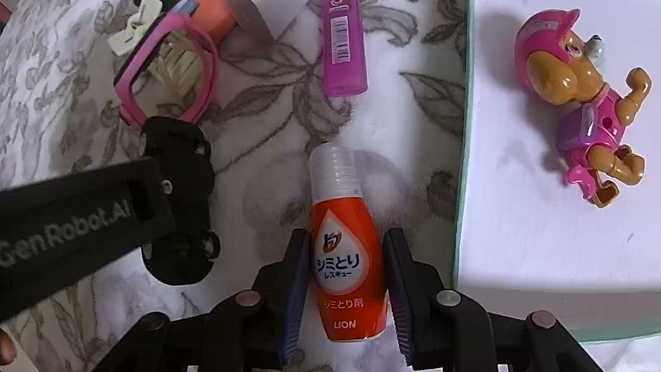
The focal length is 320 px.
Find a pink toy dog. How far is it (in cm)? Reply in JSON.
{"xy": [580, 98], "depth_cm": 9.6}
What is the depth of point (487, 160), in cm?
12.0
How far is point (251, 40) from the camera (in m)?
0.159
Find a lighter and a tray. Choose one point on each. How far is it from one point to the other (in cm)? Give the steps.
Lighter: at (342, 28), depth ≈ 13.8 cm
Tray: at (504, 238), depth ≈ 11.1 cm
Gap across the image ≈ 11.0 cm
Depth gap = 13.8 − 11.1 = 2.7 cm
Distance = √(gap across the image² + depth gap²) = √(11.0² + 2.7²) = 11.3 cm
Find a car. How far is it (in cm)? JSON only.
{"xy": [179, 182], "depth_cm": 11.9}
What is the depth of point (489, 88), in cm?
12.7
